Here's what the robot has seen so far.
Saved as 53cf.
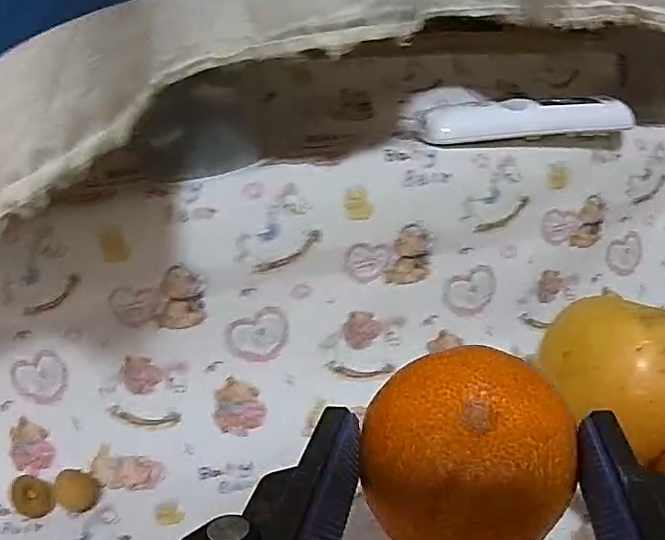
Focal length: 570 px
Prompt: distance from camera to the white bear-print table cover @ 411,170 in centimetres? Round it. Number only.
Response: 31

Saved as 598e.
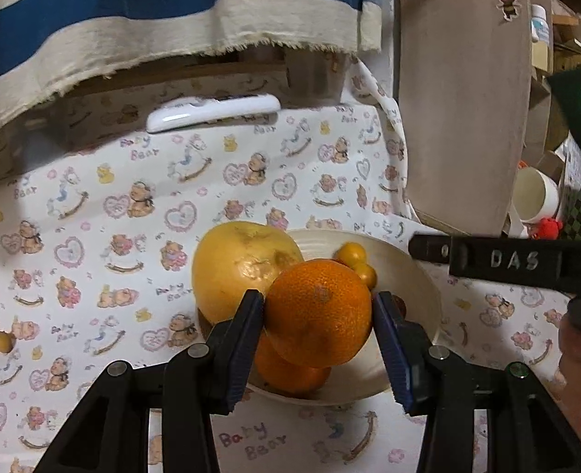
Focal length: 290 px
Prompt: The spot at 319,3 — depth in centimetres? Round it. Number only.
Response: 19

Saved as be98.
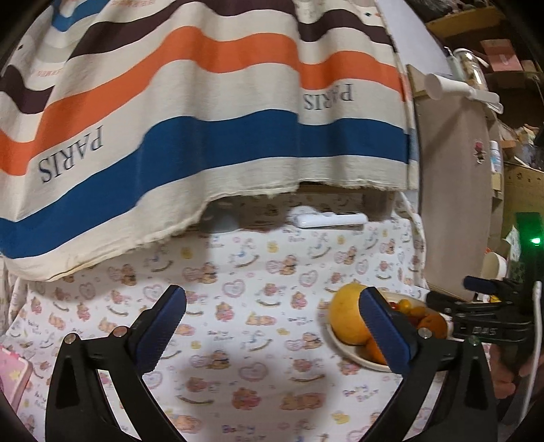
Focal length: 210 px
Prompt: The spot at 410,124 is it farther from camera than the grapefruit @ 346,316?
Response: Yes

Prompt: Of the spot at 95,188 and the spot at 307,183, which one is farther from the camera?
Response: spot at 307,183

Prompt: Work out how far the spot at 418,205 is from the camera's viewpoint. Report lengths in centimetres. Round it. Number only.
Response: 44

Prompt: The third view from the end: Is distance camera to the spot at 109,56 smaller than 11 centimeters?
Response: No

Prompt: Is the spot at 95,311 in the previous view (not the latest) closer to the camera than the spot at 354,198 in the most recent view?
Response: Yes

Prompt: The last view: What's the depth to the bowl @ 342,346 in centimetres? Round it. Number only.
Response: 22

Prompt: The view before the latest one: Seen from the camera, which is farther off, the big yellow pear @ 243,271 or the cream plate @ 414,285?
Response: cream plate

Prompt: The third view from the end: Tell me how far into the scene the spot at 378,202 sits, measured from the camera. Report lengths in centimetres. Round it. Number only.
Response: 31

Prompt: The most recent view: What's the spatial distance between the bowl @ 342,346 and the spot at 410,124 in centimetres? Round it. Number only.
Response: 41

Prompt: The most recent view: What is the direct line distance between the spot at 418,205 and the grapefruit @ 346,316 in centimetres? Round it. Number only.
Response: 39

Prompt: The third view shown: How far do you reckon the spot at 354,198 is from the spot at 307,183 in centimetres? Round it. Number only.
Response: 13

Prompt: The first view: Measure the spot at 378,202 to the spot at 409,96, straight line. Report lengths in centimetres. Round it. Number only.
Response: 14

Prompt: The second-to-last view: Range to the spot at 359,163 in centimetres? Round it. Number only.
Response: 39

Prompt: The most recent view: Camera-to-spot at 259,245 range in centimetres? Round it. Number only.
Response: 32

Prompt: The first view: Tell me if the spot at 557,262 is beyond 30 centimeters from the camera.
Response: Yes

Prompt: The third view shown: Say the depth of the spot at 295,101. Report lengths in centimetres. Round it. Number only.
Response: 26

